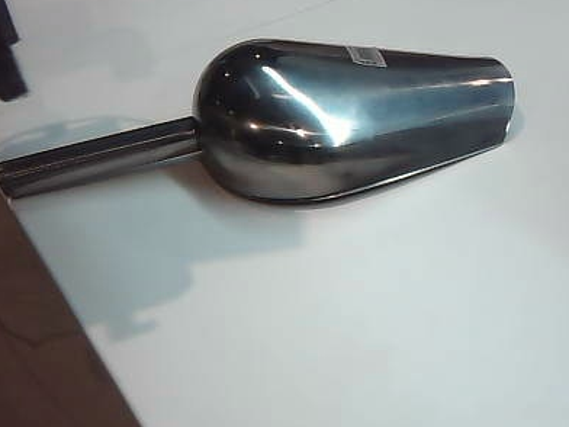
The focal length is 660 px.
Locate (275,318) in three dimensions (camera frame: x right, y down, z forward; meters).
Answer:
(-0.004, 0.042, 0.266)

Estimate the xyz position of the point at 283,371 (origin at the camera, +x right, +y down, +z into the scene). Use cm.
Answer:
(0.0, 5.9, 24.5)

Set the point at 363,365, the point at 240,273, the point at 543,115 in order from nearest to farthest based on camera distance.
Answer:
1. the point at 363,365
2. the point at 240,273
3. the point at 543,115

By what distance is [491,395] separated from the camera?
0.732ft

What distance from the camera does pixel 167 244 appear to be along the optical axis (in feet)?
1.022

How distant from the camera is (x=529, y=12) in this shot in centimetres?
46.7

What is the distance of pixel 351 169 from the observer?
315 millimetres

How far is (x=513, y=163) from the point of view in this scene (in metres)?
0.328

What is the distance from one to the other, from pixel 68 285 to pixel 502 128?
0.744ft

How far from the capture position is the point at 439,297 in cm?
26.3

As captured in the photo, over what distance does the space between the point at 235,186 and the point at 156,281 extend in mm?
65

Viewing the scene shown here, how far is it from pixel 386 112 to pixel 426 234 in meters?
0.067

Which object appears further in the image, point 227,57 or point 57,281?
point 227,57

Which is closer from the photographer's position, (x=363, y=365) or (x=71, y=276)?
(x=363, y=365)

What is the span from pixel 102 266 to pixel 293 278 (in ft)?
0.288

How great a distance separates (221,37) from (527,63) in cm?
21.6

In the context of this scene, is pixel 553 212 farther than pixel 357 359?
Yes

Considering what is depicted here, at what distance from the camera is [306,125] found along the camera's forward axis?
1.031 ft

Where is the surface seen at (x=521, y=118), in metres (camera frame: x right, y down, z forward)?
(0.132, -0.053, 0.361)

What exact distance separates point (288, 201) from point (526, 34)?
22.9cm

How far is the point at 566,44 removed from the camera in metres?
0.422

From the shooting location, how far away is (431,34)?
45.8 cm

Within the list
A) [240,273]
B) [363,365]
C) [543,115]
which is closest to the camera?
[363,365]
